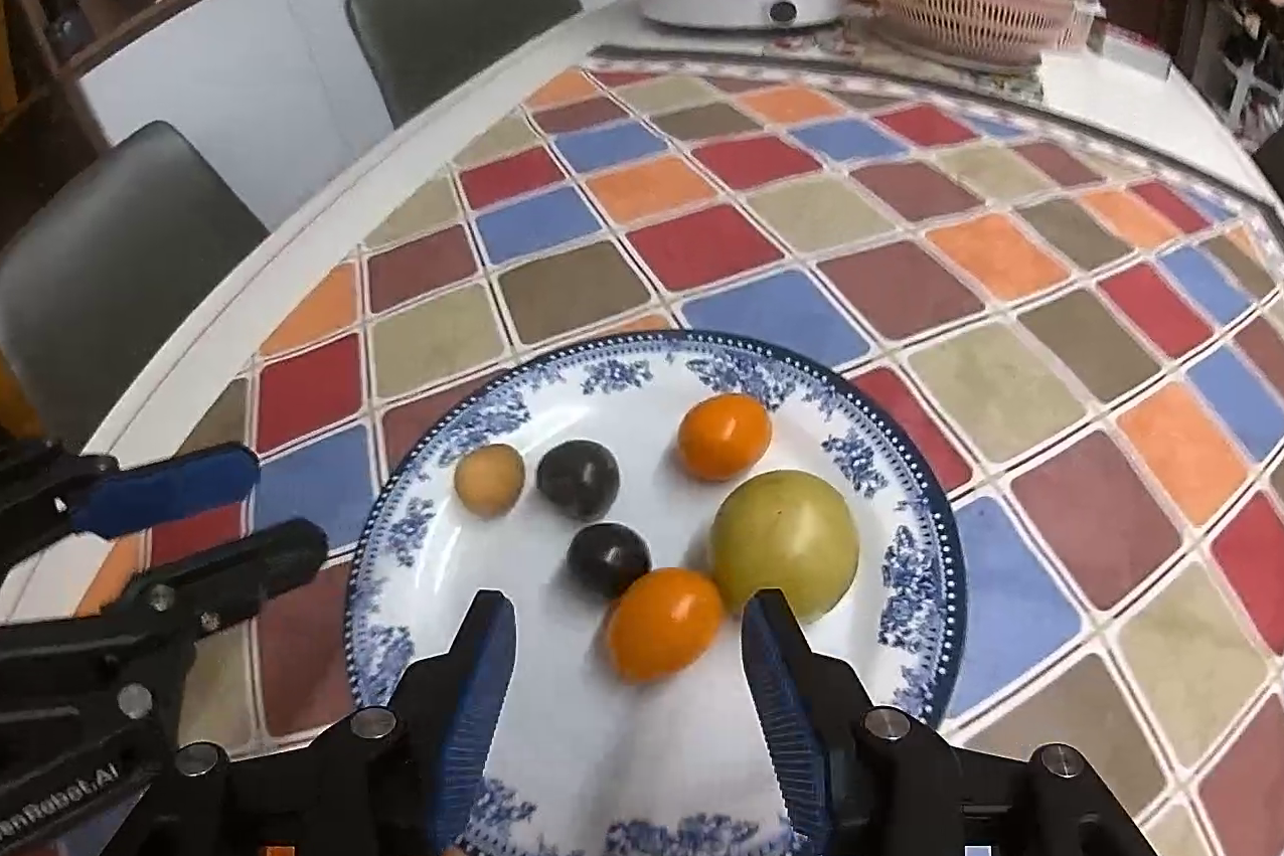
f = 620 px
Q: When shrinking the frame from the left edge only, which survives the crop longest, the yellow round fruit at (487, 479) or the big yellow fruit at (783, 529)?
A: The big yellow fruit.
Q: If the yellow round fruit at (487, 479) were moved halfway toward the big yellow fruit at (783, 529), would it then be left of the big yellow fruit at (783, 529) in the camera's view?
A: Yes.
